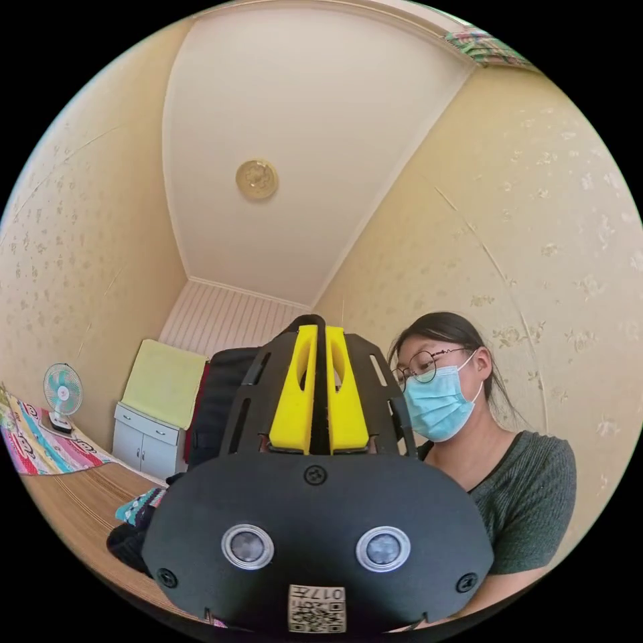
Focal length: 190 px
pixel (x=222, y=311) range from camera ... 2.68 meters
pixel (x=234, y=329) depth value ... 2.63 meters
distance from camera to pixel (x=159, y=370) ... 1.73 meters
